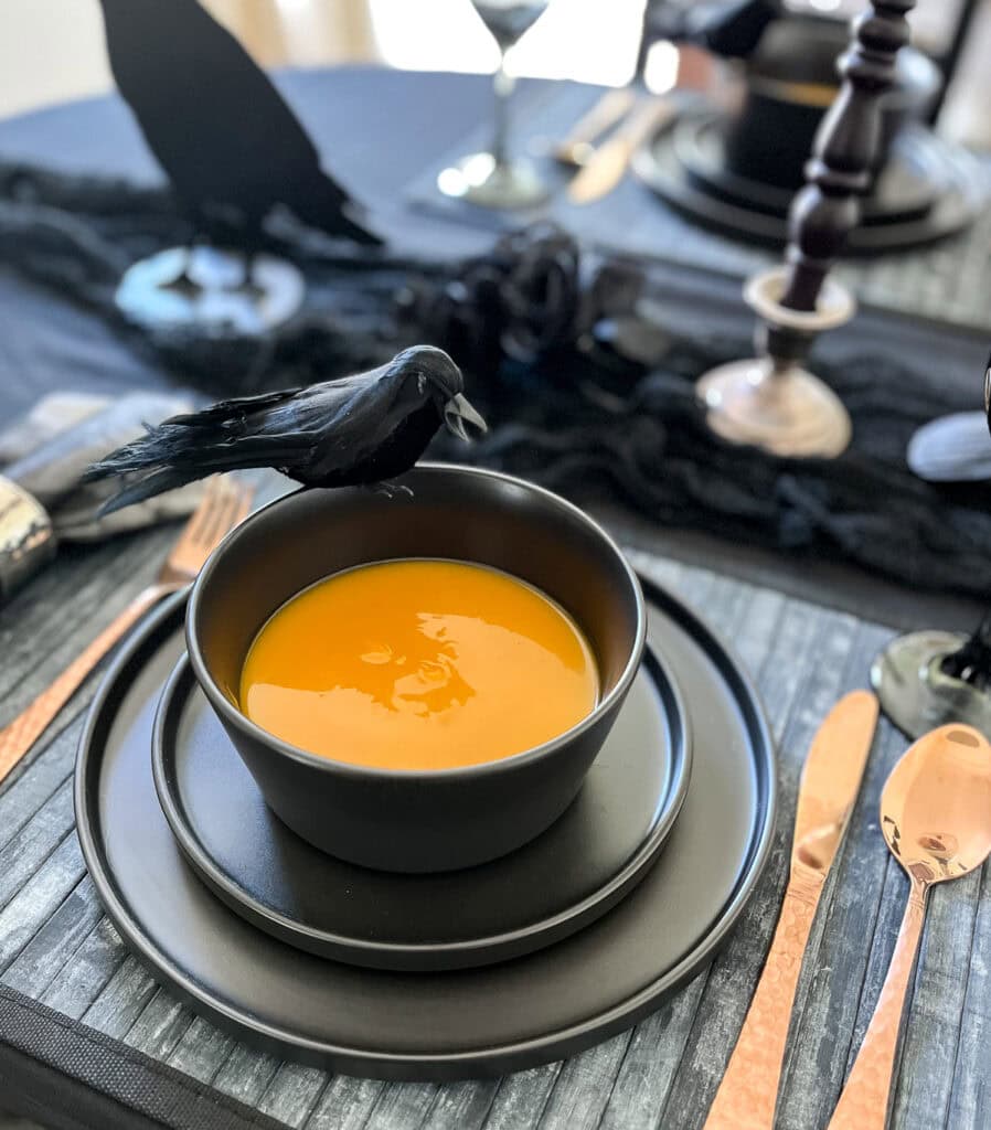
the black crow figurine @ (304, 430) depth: 0.523 metres
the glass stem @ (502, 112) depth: 1.115 metres
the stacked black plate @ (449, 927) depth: 0.508 metres
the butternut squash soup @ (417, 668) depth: 0.553 metres
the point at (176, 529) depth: 0.725 metres
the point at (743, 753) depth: 0.589 metres
